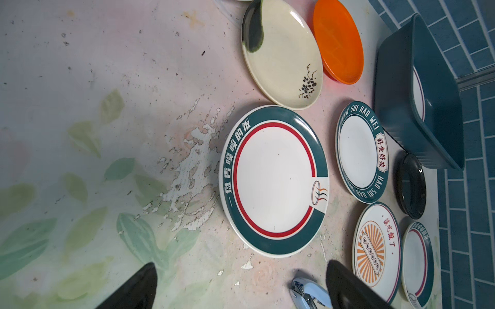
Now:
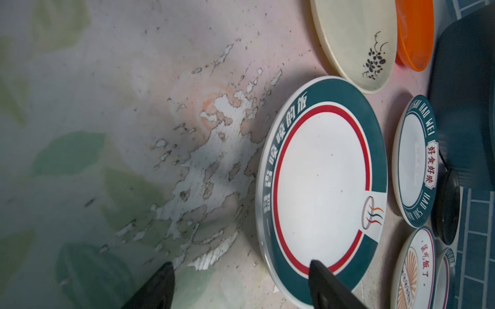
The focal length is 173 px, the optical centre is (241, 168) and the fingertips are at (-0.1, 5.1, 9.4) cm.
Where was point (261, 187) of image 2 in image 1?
[221, 178]
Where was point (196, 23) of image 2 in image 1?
[177, 92]
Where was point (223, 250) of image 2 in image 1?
[205, 219]
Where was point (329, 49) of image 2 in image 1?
[261, 88]
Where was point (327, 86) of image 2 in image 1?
[263, 112]
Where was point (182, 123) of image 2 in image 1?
[173, 147]
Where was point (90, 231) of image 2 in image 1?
[130, 207]
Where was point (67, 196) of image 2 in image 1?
[119, 190]
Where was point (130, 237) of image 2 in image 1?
[150, 210]
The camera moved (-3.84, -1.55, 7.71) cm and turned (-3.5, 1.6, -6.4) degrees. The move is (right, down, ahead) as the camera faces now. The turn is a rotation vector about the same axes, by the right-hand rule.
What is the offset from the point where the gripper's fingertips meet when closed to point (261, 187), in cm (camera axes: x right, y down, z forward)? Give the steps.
In image 1: (221, 178)
Lens distortion: small
With the camera's turn undone = (221, 178) rotated by (3.5, -1.6, 6.4) degrees = (216, 165)
Disparity in x = 216 - 261 = -45 px
Pixels from centre = 216 - 241 = -25 px
Depth = (focal length × move right - pixels from centre × move ahead) / disparity = (173 × (-3.84) - (-25) × 7.71) / (-45) = (-664.32 - (-192.75)) / (-45) = -471.57 / (-45) = 10.5 cm
Right of the camera = (x - centre x) × depth / focal length = (261 - 241) × 10.5 / 173 = 1.2 cm
Down from the camera = (y - centre y) × depth / focal length = (187 - 168) × 10.5 / 173 = 1.2 cm
Offset = (right, down, depth) - fingertips = (1.2, 1.2, 10.5) - (-0.1, 5.1, 9.4) = (1.3, -3.9, 1.1) cm
Between the fingers? no
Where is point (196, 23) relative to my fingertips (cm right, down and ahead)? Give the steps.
In image 1: (177, 92)
Lens distortion: small
With the camera's turn undone = (177, 92) rotated by (3.5, -1.6, 6.4) degrees = (179, 71)
Disparity in y = 71 - 23 = 48 px
Pixels from centre = 71 - 168 = -97 px
Depth = (focal length × move down - pixels from centre × move ahead) / disparity = (173 × (-1.55) - (-97) × 7.71) / 48 = (-268.15 - (-747.87)) / 48 = 479.72 / 48 = 10.0 cm
Right of the camera ≈ -2.6 cm
Down from the camera ≈ -7.9 cm
Offset = (right, down, depth) - fingertips = (-2.6, -7.9, 10.0) - (-0.1, 5.1, 9.4) = (-2.5, -13.0, 0.6) cm
Between the fingers? no
